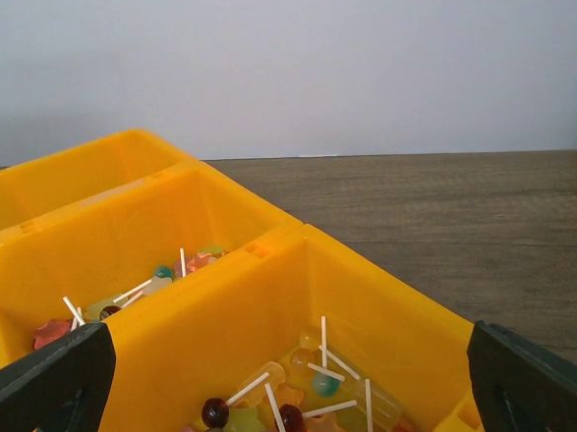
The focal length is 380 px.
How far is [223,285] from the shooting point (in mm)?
181

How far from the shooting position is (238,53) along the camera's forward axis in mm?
449

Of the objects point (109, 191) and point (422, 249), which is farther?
point (422, 249)

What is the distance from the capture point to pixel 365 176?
418mm

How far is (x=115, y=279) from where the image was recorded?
274 mm

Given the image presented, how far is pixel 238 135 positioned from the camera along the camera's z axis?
1.660ft

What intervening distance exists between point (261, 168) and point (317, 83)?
12.3cm

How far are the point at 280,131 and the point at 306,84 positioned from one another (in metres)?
0.07

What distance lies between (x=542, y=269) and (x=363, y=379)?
0.551ft

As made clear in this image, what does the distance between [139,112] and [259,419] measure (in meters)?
0.43

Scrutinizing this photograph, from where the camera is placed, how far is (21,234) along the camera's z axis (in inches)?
8.94

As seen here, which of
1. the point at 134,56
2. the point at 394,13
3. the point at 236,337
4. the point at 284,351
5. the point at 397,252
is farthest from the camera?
the point at 134,56

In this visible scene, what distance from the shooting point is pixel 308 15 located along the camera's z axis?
0.42 m

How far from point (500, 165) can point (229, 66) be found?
32.9 cm

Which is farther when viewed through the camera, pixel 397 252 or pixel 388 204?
pixel 388 204

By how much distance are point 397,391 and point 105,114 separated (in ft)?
1.60

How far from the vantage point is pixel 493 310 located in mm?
252

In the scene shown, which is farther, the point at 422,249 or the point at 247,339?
the point at 422,249

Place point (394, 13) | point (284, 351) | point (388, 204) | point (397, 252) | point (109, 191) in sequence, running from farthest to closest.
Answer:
point (394, 13) → point (388, 204) → point (397, 252) → point (109, 191) → point (284, 351)

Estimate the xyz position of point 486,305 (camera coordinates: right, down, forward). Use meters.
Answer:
(0.131, 0.060, 0.256)

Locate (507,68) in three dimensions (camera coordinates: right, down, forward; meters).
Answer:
(0.249, -0.168, 0.432)

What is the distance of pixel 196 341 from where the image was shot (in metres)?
0.18

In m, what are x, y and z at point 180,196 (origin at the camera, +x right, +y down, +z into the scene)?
(-0.080, -0.014, 0.282)
